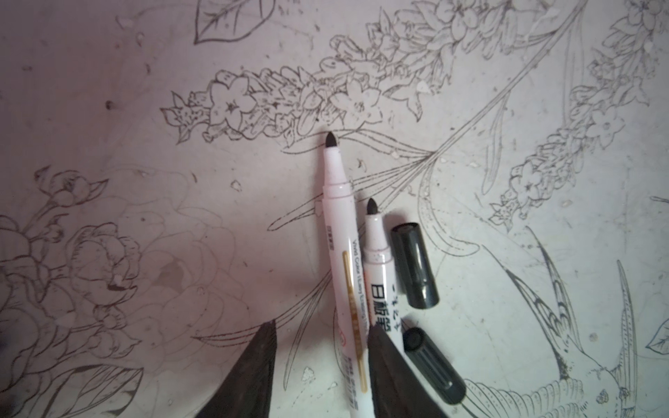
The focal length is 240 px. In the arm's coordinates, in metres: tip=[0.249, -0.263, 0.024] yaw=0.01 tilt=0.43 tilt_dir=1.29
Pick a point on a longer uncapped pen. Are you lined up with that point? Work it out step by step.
Longer uncapped pen: at (343, 271)
Going straight down, the gripper lands at: (314, 317)
Error right in the image ≈ 0.010 m
Error up in the image ≈ 0.025 m
Image right, in the arm's axes = (cos(yaw), sin(yaw)) = (cos(0.01), sin(0.01)) = (1.000, 0.010)
Image up, in the arm's axes = (-sin(yaw), cos(yaw)) = (-0.010, 1.000)
Move = error right × image right + error up × image up = 0.010 × (1.000, 0.010) + 0.025 × (-0.010, 1.000) = (0.010, 0.025) m
New position = tip + move = (0.249, -0.263) + (0.010, 0.025) = (0.259, -0.238) m
Length of the move = √(0.010² + 0.025²) = 0.027 m
Lined up (within 0.02 m)? 0.027 ≥ 0.02, so no
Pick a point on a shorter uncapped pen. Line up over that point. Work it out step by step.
Shorter uncapped pen: at (379, 271)
Going straight down, the gripper lands at: (314, 317)
Error right in the image ≈ 0.026 m
Error up in the image ≈ 0.024 m
Image right, in the arm's axes = (cos(yaw), sin(yaw)) = (cos(0.01), sin(0.01)) = (1.000, 0.010)
Image up, in the arm's axes = (-sin(yaw), cos(yaw)) = (-0.010, 1.000)
Move = error right × image right + error up × image up = 0.026 × (1.000, 0.010) + 0.024 × (-0.010, 1.000) = (0.026, 0.024) m
New position = tip + move = (0.249, -0.263) + (0.026, 0.024) = (0.275, -0.239) m
Length of the move = √(0.026² + 0.024²) = 0.035 m
Lined up to begin with (within 0.02 m)? 0.035 ≥ 0.02, so no
